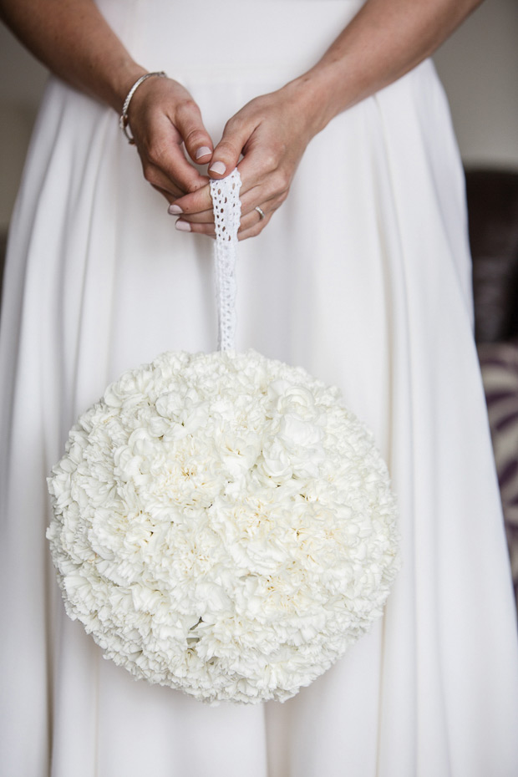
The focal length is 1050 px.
Q1. In the real world, how long is the white carnation bouquet?
a) 224 mm b) 575 mm c) 920 mm d) 359 mm
A1. d

Q2. What width must the gripper clear to close on the white lace ribbon? (in millimeters)
A2. 17 mm.

Q3. I'm curious how long the white lace ribbon is.
a) 80 mm b) 141 mm
A3. b

Q4. How far from the camera would you say the white carnation bouquet is?
a) 706 mm b) 1461 mm
A4. a

